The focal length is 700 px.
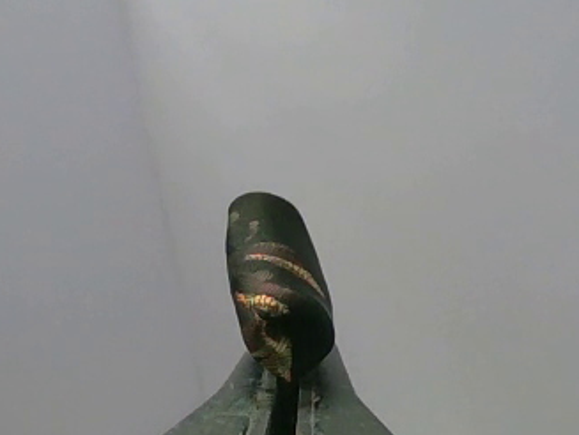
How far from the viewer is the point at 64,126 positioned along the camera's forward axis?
0.88 meters

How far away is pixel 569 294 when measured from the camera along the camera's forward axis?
525 millimetres

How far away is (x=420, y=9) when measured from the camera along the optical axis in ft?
1.75

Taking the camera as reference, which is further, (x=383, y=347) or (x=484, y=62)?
(x=383, y=347)

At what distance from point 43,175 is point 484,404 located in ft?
1.91

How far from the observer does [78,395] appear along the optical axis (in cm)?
93.2

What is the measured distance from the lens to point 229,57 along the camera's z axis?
28.30 inches

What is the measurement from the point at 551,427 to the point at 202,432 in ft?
1.90

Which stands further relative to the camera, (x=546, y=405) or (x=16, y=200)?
(x=16, y=200)

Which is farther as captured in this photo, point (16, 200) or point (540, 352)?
point (16, 200)

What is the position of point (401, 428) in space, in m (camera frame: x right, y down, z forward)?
(0.123, 0.233, 0.748)

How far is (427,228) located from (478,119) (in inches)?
4.71

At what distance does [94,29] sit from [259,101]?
30.1cm

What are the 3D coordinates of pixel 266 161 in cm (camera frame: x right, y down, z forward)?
(-2.3, -5.8, 73.9)

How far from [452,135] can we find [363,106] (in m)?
0.09

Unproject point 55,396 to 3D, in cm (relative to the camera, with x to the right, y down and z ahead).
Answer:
(-30.5, 23.6, 90.8)

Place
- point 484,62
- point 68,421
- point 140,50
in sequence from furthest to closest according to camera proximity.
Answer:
1. point 68,421
2. point 140,50
3. point 484,62

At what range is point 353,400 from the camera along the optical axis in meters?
0.10

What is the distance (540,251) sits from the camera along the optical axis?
531mm

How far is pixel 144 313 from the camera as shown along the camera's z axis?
1000 millimetres

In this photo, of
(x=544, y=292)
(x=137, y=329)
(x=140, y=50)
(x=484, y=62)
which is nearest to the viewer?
(x=484, y=62)

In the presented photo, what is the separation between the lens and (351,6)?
58.1cm

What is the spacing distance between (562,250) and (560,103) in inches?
4.46
